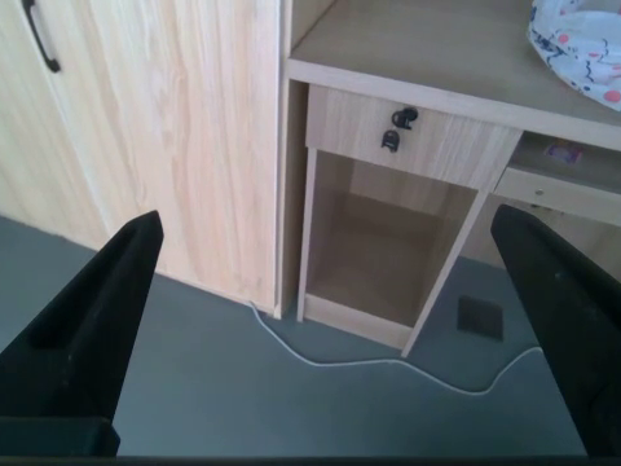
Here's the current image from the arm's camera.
Distance from camera to pixel 39,170: does it exceed 0.7 metres? (yes/no) Answer: yes
i need the depth for pixel 228,410
Use a full sentence. Answer: The photo places pixel 228,410 at a depth of 0.920 metres.
Which is closest to the camera between pixel 53,100 and pixel 322,295? Use a full sentence. Answer: Measured from the camera, the closer of pixel 53,100 and pixel 322,295 is pixel 53,100.
What distance separates pixel 180,307 from the camera? Use a full sentence. Answer: Pixel 180,307 sits 1.059 metres from the camera.
In this picture, how far from the camera is pixel 468,83? Use a full sentence. Answer: The depth at pixel 468,83 is 0.572 metres.
Pixel 228,410 and pixel 39,170: distance? Use a full sentence. Answer: Pixel 228,410 and pixel 39,170 sit about 0.677 metres from each other.
